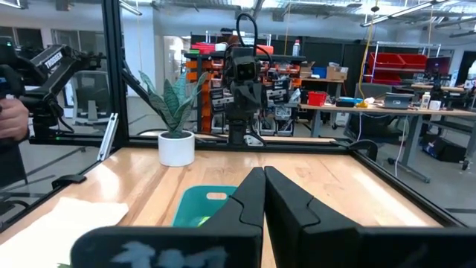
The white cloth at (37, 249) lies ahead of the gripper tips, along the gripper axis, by 0.152 m.
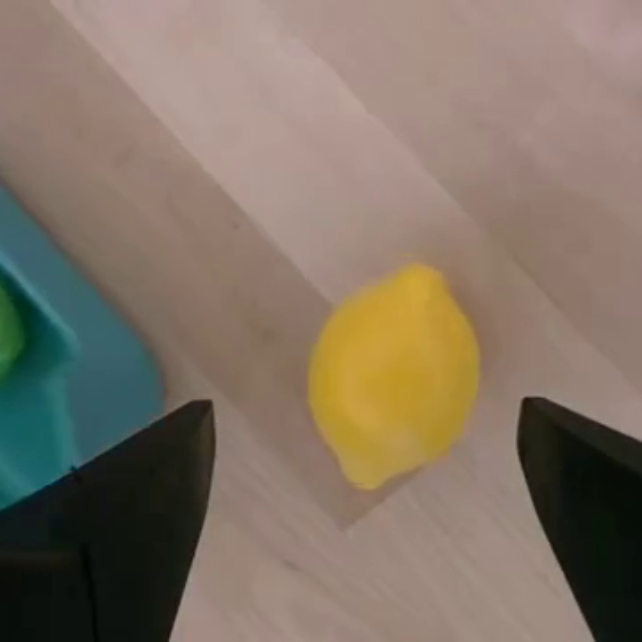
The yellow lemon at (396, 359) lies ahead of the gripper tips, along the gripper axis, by 0.028 m.
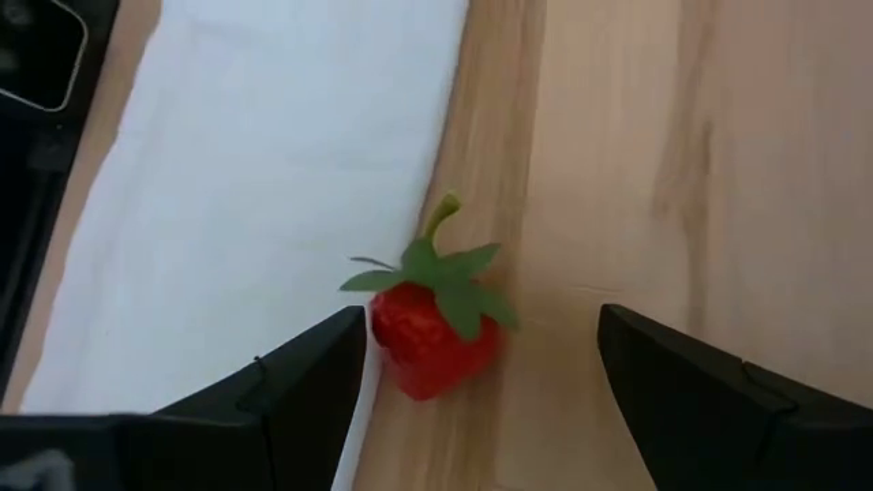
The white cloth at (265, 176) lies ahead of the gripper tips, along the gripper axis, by 0.047 m.
